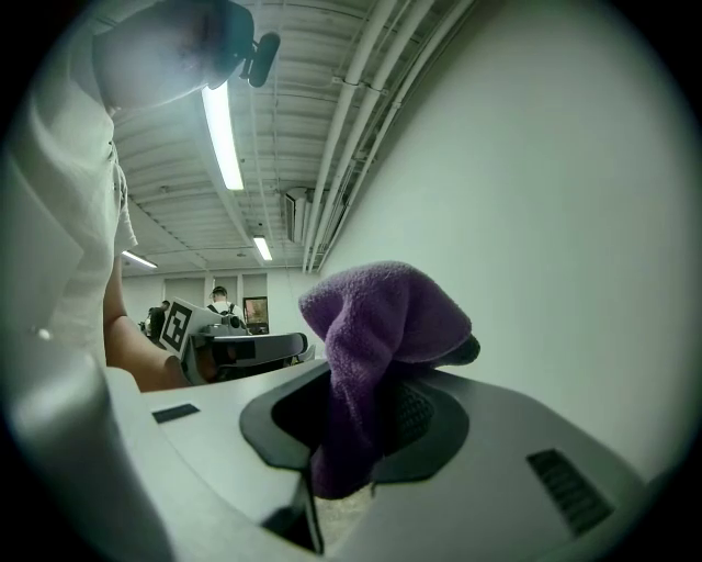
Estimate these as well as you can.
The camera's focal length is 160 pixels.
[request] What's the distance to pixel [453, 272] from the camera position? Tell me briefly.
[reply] In camera coordinates, pixel [453, 272] has a depth of 745 mm.
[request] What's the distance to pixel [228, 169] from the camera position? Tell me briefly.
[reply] In camera coordinates, pixel [228, 169] has a depth of 1076 mm.
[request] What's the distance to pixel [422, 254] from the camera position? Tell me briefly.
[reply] In camera coordinates, pixel [422, 254] has a depth of 943 mm.
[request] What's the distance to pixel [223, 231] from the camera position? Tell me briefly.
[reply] In camera coordinates, pixel [223, 231] has a depth of 2417 mm.
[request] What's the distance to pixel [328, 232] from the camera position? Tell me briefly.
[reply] In camera coordinates, pixel [328, 232] has a depth of 2610 mm.
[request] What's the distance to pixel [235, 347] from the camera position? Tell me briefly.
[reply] In camera coordinates, pixel [235, 347] has a depth of 153 mm.
